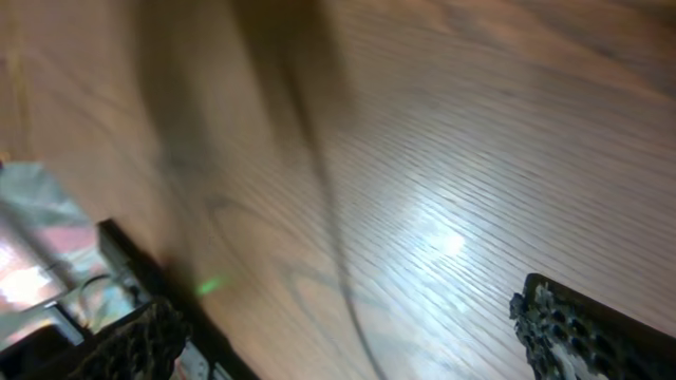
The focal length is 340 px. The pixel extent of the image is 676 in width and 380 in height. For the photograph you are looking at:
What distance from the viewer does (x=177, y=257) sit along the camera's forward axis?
1.408 feet

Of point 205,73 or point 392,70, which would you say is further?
point 205,73

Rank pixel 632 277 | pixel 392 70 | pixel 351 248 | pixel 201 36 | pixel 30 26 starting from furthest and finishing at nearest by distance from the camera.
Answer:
pixel 30 26, pixel 201 36, pixel 351 248, pixel 392 70, pixel 632 277

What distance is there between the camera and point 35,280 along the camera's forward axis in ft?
2.907

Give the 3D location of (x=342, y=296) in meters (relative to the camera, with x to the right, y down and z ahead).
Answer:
(0.006, 0.085, 0.270)

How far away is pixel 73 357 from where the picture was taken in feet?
0.206

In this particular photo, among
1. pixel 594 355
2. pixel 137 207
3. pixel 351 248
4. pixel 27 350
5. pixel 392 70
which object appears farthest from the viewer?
pixel 137 207

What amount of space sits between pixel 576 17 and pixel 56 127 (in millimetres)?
737

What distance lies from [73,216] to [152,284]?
616mm

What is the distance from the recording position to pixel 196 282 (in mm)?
414

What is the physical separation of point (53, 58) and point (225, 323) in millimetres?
483

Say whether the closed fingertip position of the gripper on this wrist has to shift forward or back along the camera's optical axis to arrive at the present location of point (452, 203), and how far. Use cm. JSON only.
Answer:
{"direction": "forward", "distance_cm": 10.2}

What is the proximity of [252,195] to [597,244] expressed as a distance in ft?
0.808

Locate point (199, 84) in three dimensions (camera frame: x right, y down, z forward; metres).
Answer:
(-0.126, -0.096, 0.316)

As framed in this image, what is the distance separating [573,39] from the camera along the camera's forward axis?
0.482 feet

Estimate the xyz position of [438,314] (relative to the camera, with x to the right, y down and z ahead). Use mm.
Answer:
(67, 81, 221)

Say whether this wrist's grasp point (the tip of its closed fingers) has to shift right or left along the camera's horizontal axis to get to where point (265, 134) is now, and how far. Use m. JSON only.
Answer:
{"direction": "left", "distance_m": 0.056}

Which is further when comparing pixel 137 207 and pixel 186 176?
pixel 137 207

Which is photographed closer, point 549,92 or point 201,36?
point 549,92

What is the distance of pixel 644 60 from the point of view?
135mm

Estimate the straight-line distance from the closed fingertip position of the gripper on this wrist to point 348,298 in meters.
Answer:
0.180

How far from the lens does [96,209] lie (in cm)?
56.7

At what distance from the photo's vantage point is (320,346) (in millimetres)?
302

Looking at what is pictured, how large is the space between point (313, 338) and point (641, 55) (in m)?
0.290

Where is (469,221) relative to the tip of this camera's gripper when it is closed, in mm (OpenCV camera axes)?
(76, -16, 99)

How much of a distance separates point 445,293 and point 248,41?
23.1 centimetres

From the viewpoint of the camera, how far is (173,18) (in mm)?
314
